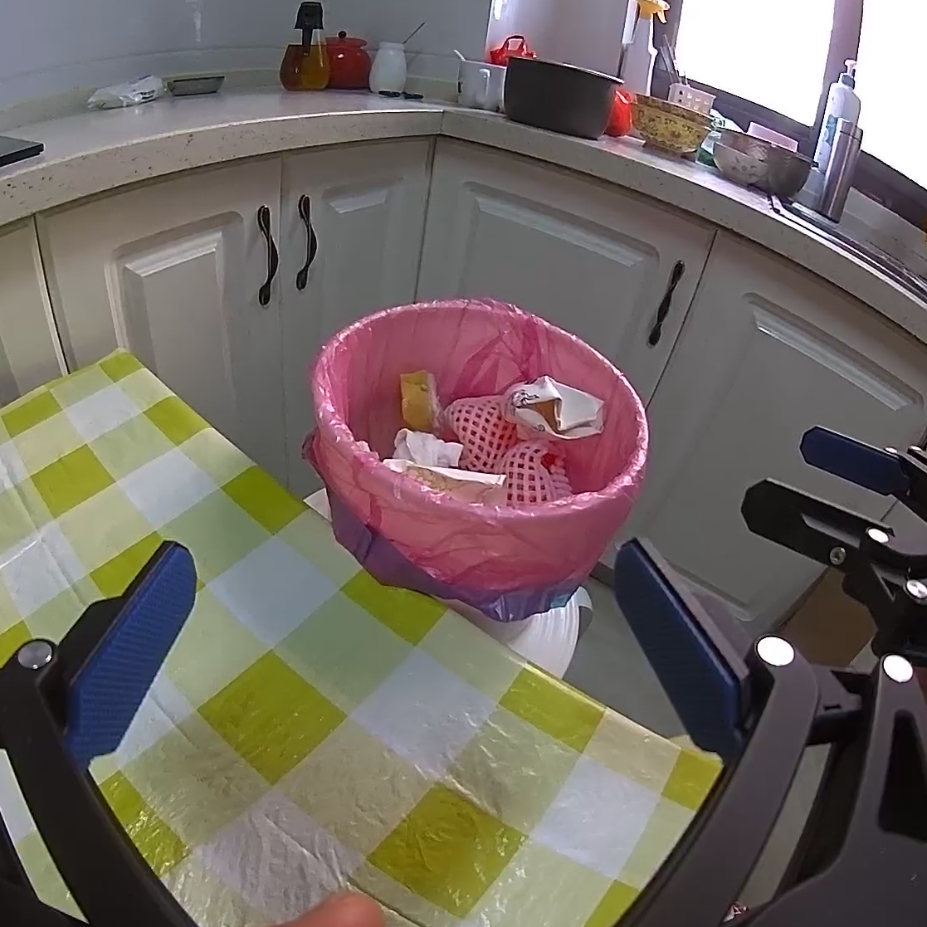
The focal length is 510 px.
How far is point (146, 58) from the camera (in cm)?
75.8
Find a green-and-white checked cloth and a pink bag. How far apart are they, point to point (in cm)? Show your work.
Green-and-white checked cloth: at (326, 731), depth: about 22.1 cm
Pink bag: at (511, 563), depth: about 28.7 cm
Gap in the image plane: about 12.6 cm
Depth gap = 28.7 - 22.1 = 6.6 cm
Straight-line distance = sqrt(gap in the image plane^2 + depth gap^2) = sqrt(12.6^2 + 6.6^2) = 14.2 cm
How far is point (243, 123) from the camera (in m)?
0.440
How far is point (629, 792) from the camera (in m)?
0.197
